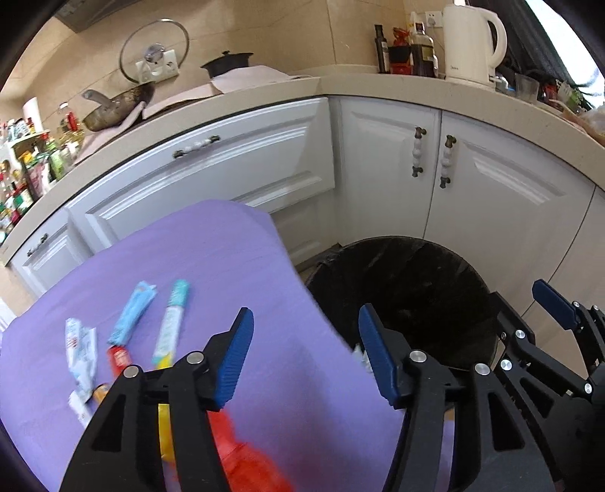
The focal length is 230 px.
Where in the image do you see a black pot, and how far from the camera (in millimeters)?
[227, 63], 578 millimeters

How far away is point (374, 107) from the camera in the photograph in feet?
1.586

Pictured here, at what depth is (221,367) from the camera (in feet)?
0.239

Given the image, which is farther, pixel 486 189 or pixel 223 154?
pixel 223 154

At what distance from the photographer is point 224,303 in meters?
0.204

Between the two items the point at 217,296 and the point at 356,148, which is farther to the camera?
the point at 356,148

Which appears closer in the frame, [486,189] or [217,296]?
[217,296]

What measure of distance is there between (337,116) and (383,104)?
188 millimetres

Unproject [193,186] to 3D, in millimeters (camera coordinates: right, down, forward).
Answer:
(-283, -172, 519)

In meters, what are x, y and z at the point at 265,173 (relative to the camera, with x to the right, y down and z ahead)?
(-0.110, -0.225, 0.613)

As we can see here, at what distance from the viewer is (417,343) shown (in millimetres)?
380

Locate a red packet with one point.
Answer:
[246, 462]

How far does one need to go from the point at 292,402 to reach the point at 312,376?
0.077 ft

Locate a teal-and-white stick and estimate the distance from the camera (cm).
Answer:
[172,322], 18.4 cm

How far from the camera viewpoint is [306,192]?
72.8 cm

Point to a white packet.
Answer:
[79, 352]

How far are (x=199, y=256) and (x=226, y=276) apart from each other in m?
0.060

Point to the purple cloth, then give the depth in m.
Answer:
(182, 246), 0.282 m

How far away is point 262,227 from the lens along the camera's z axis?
29.8 centimetres

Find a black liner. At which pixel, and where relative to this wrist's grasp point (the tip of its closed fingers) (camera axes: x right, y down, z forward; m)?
(408, 288), offset (0.183, 0.025, 0.249)

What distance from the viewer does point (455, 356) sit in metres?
0.265

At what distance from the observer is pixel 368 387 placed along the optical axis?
0.441ft

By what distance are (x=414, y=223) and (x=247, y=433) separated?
0.592m
